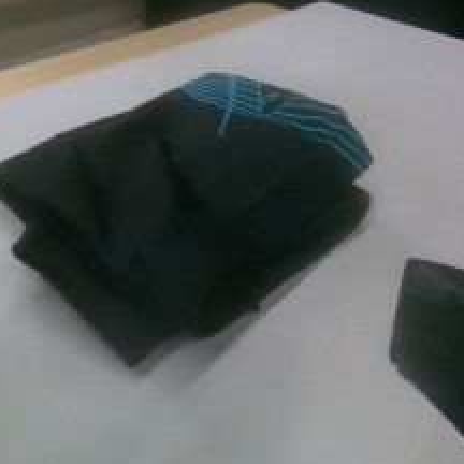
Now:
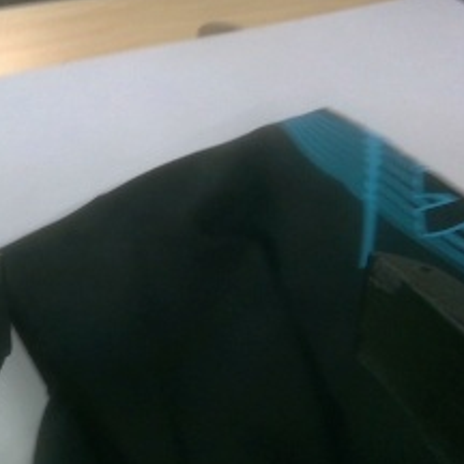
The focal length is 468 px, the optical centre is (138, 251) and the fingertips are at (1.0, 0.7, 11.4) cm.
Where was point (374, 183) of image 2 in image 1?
[232, 99]
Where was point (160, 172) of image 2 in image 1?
[94, 118]
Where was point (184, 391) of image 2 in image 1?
[103, 196]
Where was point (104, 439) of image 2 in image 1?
[57, 219]
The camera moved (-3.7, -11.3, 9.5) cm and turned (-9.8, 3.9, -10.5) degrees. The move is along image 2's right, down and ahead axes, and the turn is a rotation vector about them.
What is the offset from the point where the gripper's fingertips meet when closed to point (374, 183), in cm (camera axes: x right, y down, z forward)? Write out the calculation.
In image 1: (232, 99)
Lens distortion: small
Without the rotation = (232, 99) rotated by (9.8, -3.9, 10.5) degrees = (240, 26)
Shift in y = 26 - 183 = -157 px
Pixels from centre = 26 - 251 = -225 px
Depth = (focal length · move down - pixels from centre · move ahead) / shift = (468 · (-11.3) - (-225) · 9.5) / (-157) = (-5288.4 - (-2137.5)) / (-157) = -3150.9 / (-157) = 20.1 cm
Right of the camera = (x - centre x) · depth / focal length = (374 - 138) · 20.1 / 468 = 10.1 cm
Down from the camera = (y - centre y) · depth / focal length = (183 - 251) · 20.1 / 468 = -2.9 cm
Offset = (right, down, depth) - fingertips = (10.1, -2.9, 20.1) - (1.0, 0.7, 11.4) = (9.1, -3.6, 8.7) cm
Between the fingers? no
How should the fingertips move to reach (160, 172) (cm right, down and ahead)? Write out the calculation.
In image 1: (94, 118)
Lens distortion: small
Without the rotation = (94, 118) rotated by (9.8, -3.9, 10.5) degrees = (92, 16)
Shift in y = 16 - 172 = -156 px
Pixels from centre = 16 - 251 = -235 px
Depth = (focal length · move down - pixels from centre · move ahead) / shift = (468 · (-11.3) - (-235) · 9.5) / (-156) = (-5288.4 - (-2232.5)) / (-156) = -3055.9 / (-156) = 19.6 cm
Right of the camera = (x - centre x) · depth / focal length = (160 - 138) · 19.6 / 468 = 0.9 cm
Down from the camera = (y - centre y) · depth / focal length = (172 - 251) · 19.6 / 468 = -3.3 cm
Offset = (right, down, depth) - fingertips = (0.9, -3.3, 19.6) - (1.0, 0.7, 11.4) = (-0.1, -4.0, 8.2) cm
Between the fingers? no
